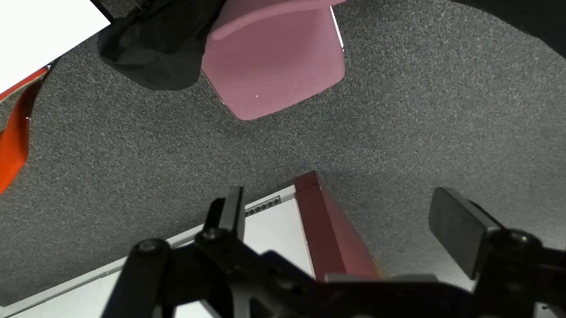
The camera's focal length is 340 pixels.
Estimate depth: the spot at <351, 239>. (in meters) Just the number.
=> 2.469
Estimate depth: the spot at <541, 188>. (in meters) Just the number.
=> 2.975
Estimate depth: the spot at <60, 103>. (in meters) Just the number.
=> 1.576
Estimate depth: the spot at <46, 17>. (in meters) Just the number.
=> 0.612
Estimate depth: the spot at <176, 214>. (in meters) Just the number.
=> 2.386
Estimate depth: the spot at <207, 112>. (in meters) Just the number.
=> 1.768
